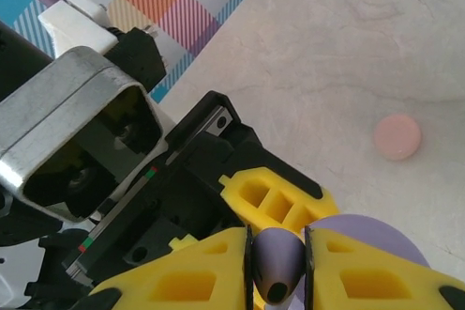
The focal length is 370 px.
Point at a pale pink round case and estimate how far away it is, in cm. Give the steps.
Position in the image: (396, 136)
Edges: (373, 137), (422, 137)
Size in the image = 422 - 373 = 49 px
Real size ≈ 5.1 cm
Depth = focal length * real size / size in the image = 370 * 5.1 / 49 = 38.5 cm
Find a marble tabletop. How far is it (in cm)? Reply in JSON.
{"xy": [464, 5], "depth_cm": 43.4}
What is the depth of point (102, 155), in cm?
11.1
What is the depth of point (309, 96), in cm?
49.7
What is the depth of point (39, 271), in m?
0.383
